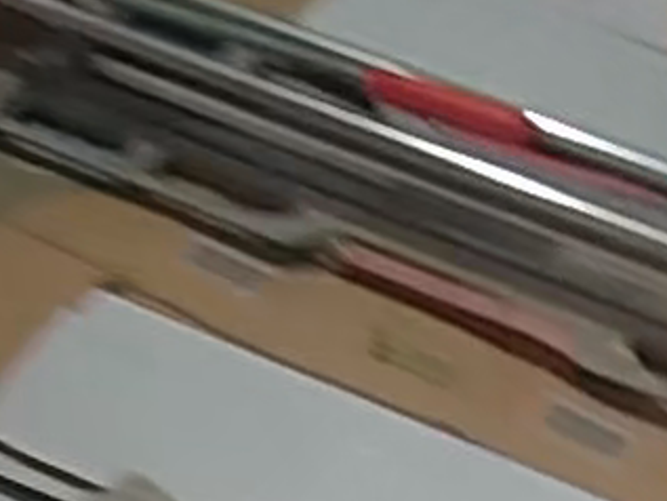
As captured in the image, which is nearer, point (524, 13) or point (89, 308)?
point (89, 308)

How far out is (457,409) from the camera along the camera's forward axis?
88.7 cm

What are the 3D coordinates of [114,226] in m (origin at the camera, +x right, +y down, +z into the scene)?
(-0.126, -0.014, 0.993)

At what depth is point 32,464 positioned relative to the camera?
0.868 metres

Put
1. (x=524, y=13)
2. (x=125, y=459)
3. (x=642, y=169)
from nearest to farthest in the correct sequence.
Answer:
(x=125, y=459) < (x=642, y=169) < (x=524, y=13)

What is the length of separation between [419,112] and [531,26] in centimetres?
20.0

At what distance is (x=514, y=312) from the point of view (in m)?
0.921

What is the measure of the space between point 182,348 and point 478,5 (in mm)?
351

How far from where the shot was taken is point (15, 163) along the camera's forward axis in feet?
3.401

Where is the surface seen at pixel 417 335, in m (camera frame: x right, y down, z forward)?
(0.047, 0.047, 0.928)

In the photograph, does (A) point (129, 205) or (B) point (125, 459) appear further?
(A) point (129, 205)

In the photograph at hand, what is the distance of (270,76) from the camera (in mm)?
1011

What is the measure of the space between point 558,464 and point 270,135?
0.278 metres

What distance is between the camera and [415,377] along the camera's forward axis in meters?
0.915

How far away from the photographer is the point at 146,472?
0.838m

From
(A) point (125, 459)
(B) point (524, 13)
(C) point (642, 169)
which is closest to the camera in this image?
(A) point (125, 459)

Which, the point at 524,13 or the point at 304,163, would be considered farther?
the point at 524,13

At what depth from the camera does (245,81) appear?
1.018 metres

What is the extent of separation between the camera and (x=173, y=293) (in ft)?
3.152

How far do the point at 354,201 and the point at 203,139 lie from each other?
0.350ft

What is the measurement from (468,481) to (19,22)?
1.353 ft

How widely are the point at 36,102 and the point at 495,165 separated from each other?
31.0cm

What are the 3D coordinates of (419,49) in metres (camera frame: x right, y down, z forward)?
(0.058, -0.135, 1.126)
